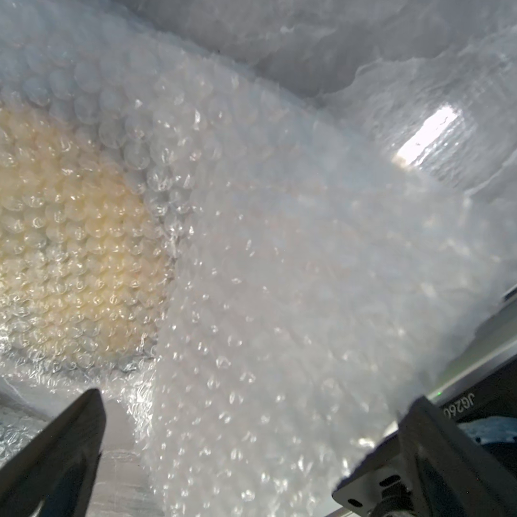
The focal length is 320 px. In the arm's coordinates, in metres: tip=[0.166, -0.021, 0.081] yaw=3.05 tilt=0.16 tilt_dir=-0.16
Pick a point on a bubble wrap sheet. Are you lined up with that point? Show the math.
Bubble wrap sheet: at (83, 210)
Where the gripper would land: (278, 265)
Gap right in the image: about -0.087 m
Gap up in the image: about 0.028 m
Image right, in the arm's axes = (cos(yaw), sin(yaw)) = (cos(3.05), sin(3.05)) = (-0.996, 0.091)
Image up, in the arm's axes = (-sin(yaw), cos(yaw)) = (-0.091, -0.996)
Move = gap right * image right + gap up * image up = -0.087 * (-0.996, 0.091) + 0.028 * (-0.091, -0.996) = (0.084, -0.036) m
Goal = tip + move = (0.166, -0.021) + (0.084, -0.036) = (0.250, -0.057) m
Distance to move = sqrt(0.084^2 + (-0.036)^2) = 0.091 m
Lined up (within 0.02 m)? 0.091 >= 0.02, so no
